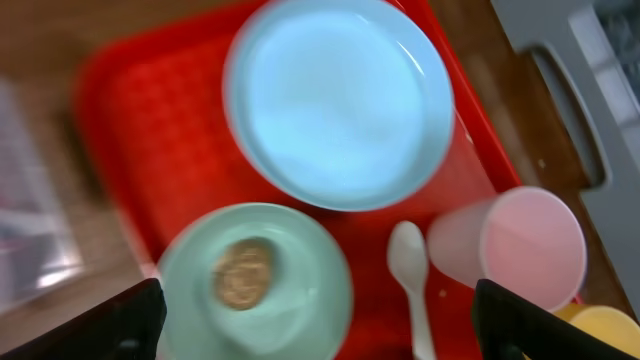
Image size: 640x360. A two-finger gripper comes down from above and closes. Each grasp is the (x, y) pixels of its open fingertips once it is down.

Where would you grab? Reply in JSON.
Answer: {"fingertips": [[198, 264], [283, 277]]}

